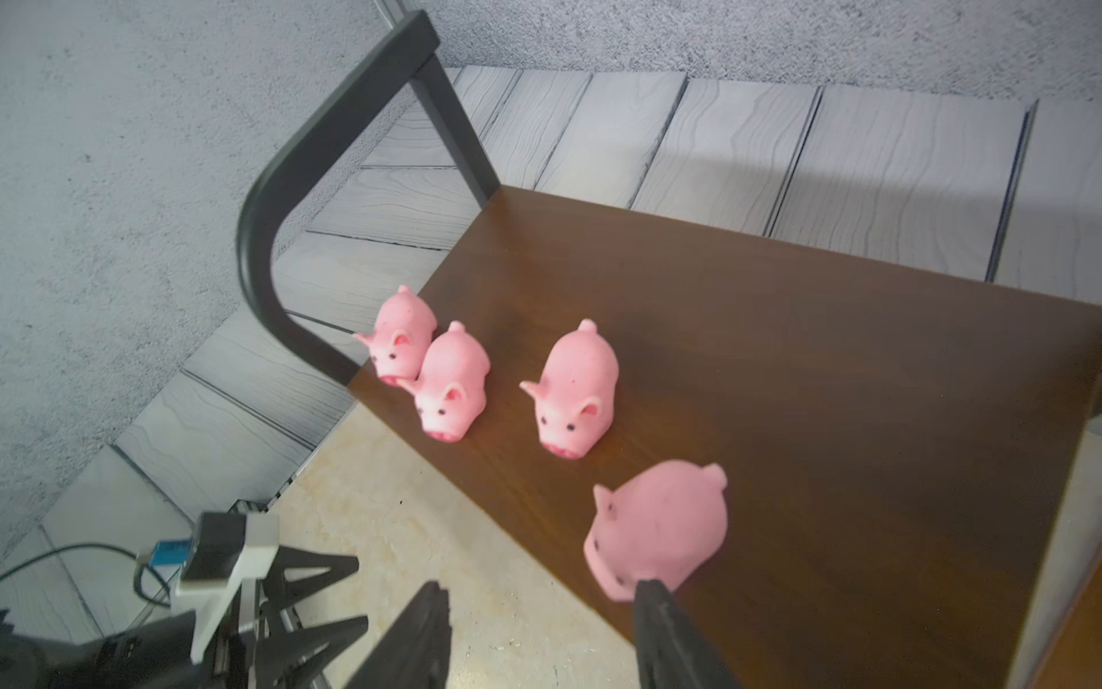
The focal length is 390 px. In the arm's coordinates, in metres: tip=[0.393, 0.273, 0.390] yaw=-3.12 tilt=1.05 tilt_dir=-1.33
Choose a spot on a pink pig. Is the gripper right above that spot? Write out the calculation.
Pink pig: pixel (660, 522)
Spot straight below the gripper: (600, 591)
Offset right in the image ≈ 0.022 m
Offset up in the image ≈ 0.017 m
Image right, in the arm's axes = (cos(yaw), sin(yaw)) = (cos(-3.12), sin(-3.12)) = (-1.000, -0.022)
Image up, in the arm's axes = (-sin(yaw), cos(yaw)) = (0.022, -1.000)
Move = offset right × image right + offset up × image up = 0.022 × (-1.000, -0.022) + 0.017 × (0.022, -1.000) = (-0.022, -0.017) m
New position = tip + move = (0.393, 0.273) + (-0.022, -0.017) = (0.371, 0.256) m
Length of the move = √((-0.022)² + (-0.017)²) = 0.028 m
Lined up (within 0.02 m)? 0.028 ≥ 0.02, so no
